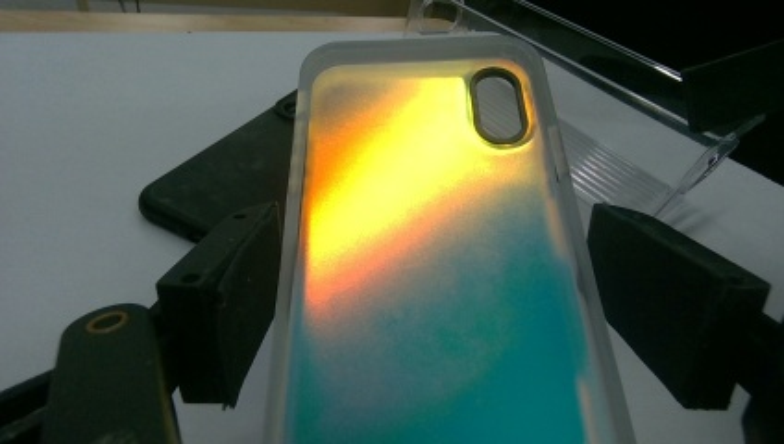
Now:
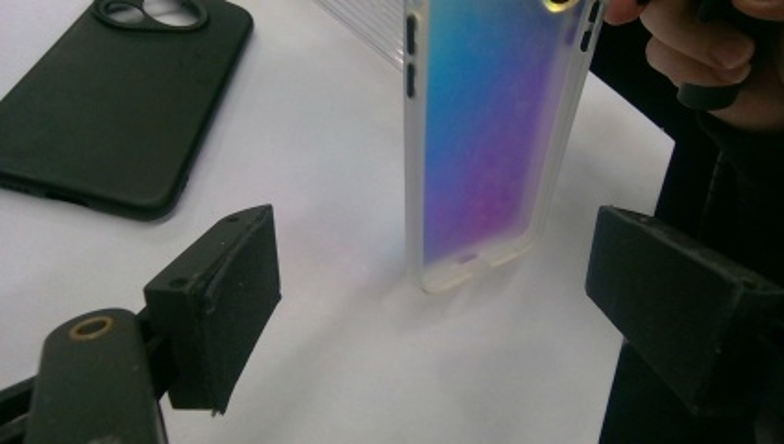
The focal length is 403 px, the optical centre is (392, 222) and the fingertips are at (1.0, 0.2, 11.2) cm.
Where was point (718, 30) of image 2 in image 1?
out of view
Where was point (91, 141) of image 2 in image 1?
[239, 197]
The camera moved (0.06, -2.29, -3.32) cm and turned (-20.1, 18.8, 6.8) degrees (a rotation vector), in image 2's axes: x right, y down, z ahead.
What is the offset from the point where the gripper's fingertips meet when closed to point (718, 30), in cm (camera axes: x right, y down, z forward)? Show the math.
Match in image 1: out of view, so can't triangulate
Depth ≈ 16.2 cm
Right of the camera ≈ 13.3 cm
Down from the camera ≈ -7.8 cm
Offset = (right, down, depth) - fingertips = (13.3, -7.8, 16.2) - (1.0, 0.2, 11.2) = (12.3, -8.0, 5.0) cm
Would the fingertips close on that exact spot? no
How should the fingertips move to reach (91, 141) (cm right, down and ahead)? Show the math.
Match in image 1: (239, 197)
Lens distortion: small
With the camera's turn undone = (239, 197) rotated by (20.1, -18.8, -6.8) degrees = (20, 56)
Disparity in y = 56 - 141 = -85 px
Pixels from centre = 56 - 222 = -166 px
Depth = (focal length × move down - pixels from centre × move ahead) / disparity = (403 × (-2.29) - (-166) × (-3.32)) / (-85) = (-922.87 - 551.12) / (-85) = -1473.99 / (-85) = 17.3 cm
Right of the camera ≈ -13.1 cm
Down from the camera ≈ -3.5 cm
Offset = (right, down, depth) - fingertips = (-13.1, -3.5, 17.3) - (1.0, 0.2, 11.2) = (-14.1, -3.7, 6.1) cm
Would the fingertips close on that exact spot? no
